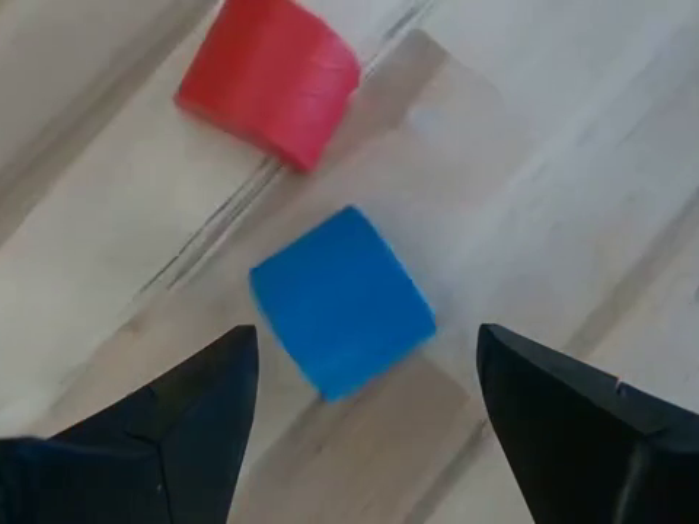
**Question:** What's the straight distance from the surface at (47, 179) over to the surface at (634, 173)? Use inches.
**Answer:** 6.1 inches

**Question:** How far off is the surface at (26, 354) from the surface at (503, 357)? Use inches.
**Answer:** 4.8 inches

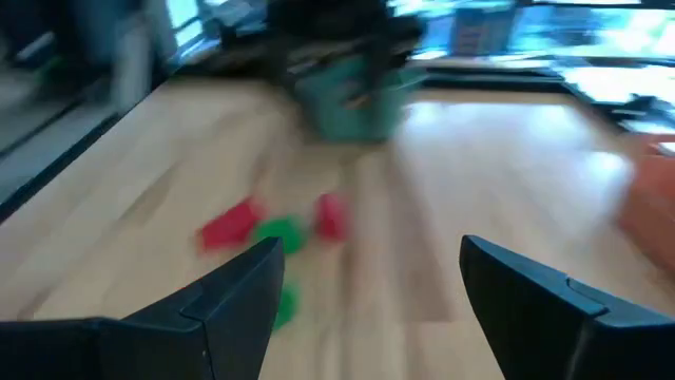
**Question:** What's the straight distance from the surface at (605, 288) over to the surface at (81, 205)? Use inches.
**Answer:** 19.4 inches

**Question:** How far off is the surface at (39, 182) from the surface at (655, 61)? Use inches.
**Answer:** 174.6 inches

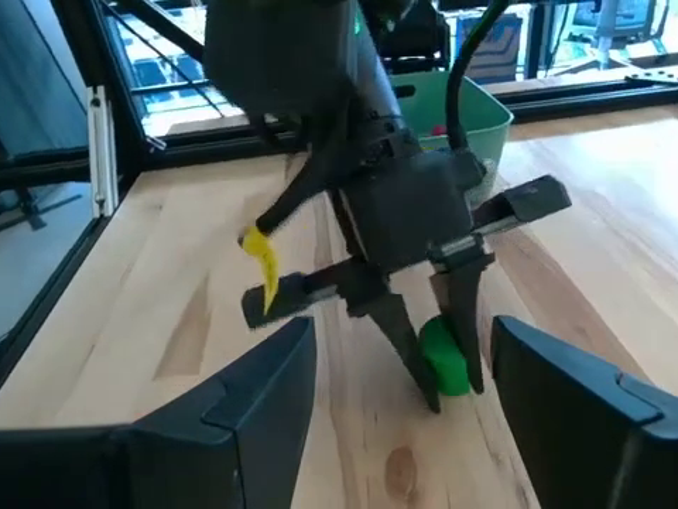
**Question:** What's the straight distance from the surface at (134, 373) over to the surface at (654, 167)? Use inches.
**Answer:** 20.5 inches

**Question:** How far off is the surface at (129, 112) from the surface at (20, 211)? Use inches.
**Answer:** 95.6 inches

